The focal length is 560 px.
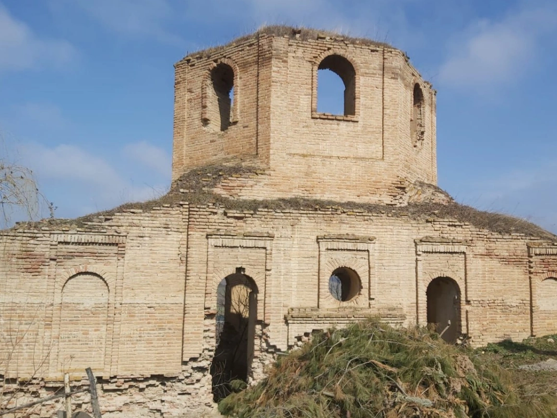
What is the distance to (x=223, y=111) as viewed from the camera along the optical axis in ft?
47.0

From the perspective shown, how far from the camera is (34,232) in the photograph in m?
10.2

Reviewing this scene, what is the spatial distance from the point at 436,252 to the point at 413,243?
0.56 m

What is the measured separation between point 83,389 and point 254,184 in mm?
5280

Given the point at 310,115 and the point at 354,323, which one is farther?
the point at 310,115

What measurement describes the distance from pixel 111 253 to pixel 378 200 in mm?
5985

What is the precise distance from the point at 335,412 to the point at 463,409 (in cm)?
180

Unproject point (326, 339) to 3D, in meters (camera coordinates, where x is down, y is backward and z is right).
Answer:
(2.30, -9.84, 0.84)

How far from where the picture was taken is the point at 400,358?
8557mm

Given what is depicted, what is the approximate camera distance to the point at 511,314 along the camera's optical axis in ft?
40.7

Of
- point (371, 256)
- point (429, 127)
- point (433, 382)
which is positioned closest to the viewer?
point (433, 382)

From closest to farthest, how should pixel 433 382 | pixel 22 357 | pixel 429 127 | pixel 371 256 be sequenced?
pixel 433 382 < pixel 22 357 < pixel 371 256 < pixel 429 127

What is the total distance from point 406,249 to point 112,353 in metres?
6.26

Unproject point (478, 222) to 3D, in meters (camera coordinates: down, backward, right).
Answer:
(0.30, -12.66, 4.55)

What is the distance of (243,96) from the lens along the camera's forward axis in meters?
13.2

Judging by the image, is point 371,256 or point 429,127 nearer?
point 371,256

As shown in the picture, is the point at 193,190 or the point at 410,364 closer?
the point at 410,364

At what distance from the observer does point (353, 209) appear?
465 inches

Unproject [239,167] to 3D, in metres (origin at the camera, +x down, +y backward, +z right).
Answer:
(-0.91, -12.52, -0.87)

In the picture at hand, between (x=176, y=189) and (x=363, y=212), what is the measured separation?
13.3ft

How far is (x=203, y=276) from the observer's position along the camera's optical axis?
1088cm

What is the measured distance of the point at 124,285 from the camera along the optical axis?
412 inches

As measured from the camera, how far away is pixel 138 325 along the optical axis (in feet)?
34.3
